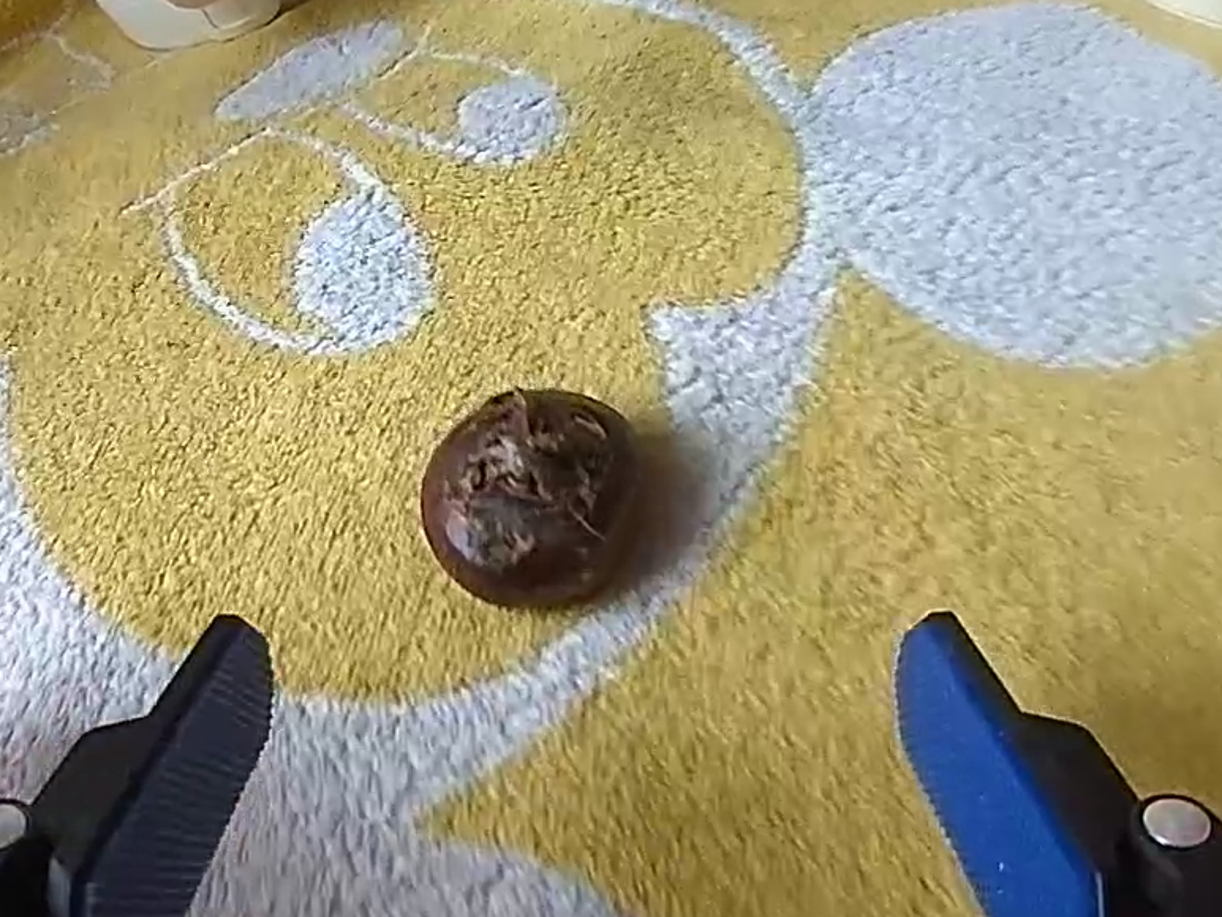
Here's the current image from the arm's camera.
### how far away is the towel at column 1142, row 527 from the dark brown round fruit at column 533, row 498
4.5 inches

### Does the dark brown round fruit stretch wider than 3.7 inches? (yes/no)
no

